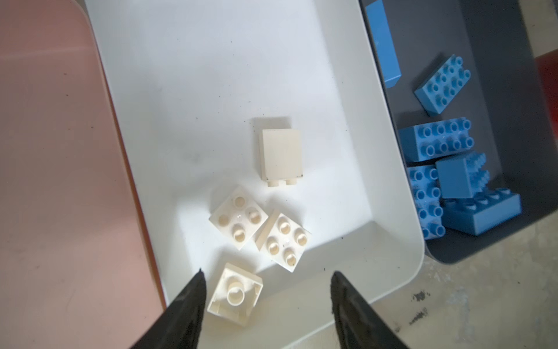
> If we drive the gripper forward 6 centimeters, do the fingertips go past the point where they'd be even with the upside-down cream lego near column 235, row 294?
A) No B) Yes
B)
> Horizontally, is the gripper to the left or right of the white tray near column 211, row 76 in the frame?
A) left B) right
B)
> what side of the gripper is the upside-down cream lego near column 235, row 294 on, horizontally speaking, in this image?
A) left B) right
A)
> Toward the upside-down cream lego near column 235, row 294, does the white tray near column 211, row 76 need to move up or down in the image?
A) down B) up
A)
